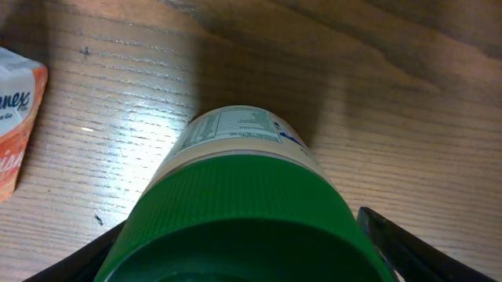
gripper advance to level with the orange box @ 23,73: 2.6 centimeters.
the orange box @ 23,73 vertical alignment error from the gripper's centerline, hand camera: Up: 5.4 centimeters.
left/right shift for the orange box @ 23,73: Left: 8.6 centimeters.
